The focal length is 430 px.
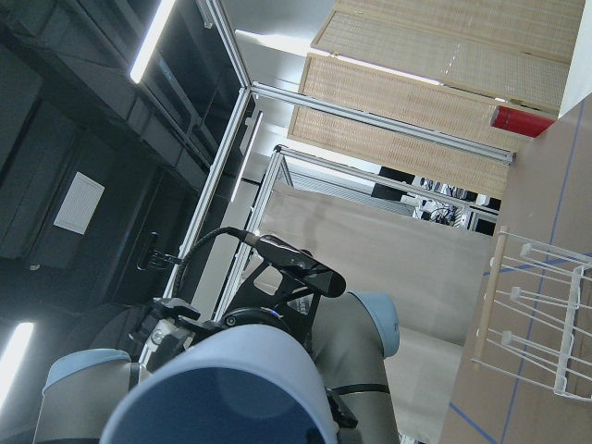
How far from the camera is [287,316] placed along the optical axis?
39.0 cm

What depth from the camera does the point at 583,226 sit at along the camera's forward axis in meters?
0.823

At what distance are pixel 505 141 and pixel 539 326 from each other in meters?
1.099

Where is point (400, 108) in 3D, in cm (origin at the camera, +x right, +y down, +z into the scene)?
(44.9, -48.4, 184.7)

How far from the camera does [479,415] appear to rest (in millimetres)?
1019

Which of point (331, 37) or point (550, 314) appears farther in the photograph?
point (331, 37)

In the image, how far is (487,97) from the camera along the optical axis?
5.990ft

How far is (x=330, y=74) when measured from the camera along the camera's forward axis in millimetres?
1878

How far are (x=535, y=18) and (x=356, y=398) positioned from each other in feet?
7.346

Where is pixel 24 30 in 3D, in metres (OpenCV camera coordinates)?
(-1.602, -1.118, 2.500)

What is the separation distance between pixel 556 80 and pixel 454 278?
3.219ft

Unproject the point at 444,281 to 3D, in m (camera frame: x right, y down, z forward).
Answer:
(0.646, 0.267, 1.860)

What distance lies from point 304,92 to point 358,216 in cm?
61.5

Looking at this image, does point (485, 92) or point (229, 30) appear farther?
point (485, 92)

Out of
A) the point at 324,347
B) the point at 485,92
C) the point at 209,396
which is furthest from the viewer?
the point at 485,92

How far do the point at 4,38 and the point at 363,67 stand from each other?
7.453 feet

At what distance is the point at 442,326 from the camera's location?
183.6 cm

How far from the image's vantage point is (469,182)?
182.9 cm

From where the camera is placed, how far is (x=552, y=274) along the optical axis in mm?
887

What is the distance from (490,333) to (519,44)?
1515mm

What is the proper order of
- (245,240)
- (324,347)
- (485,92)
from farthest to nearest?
1. (485,92)
2. (324,347)
3. (245,240)

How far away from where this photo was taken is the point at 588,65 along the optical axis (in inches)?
49.31

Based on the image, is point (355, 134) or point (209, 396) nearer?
point (209, 396)
